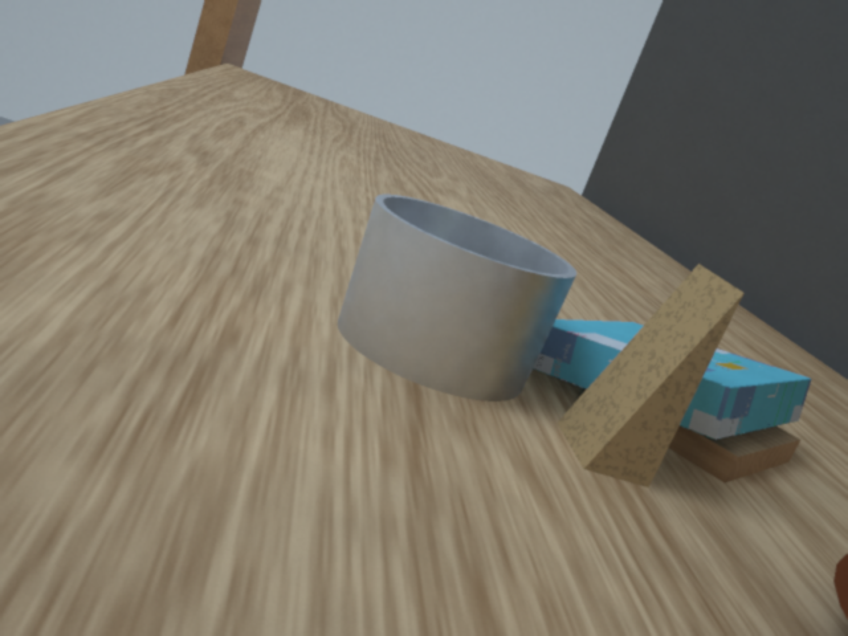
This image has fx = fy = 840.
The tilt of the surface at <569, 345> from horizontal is 90 degrees.
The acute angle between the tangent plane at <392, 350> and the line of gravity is 2 degrees.
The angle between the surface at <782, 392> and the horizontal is 80 degrees.
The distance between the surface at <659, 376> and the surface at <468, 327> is 9 cm.
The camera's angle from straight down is 74 degrees.
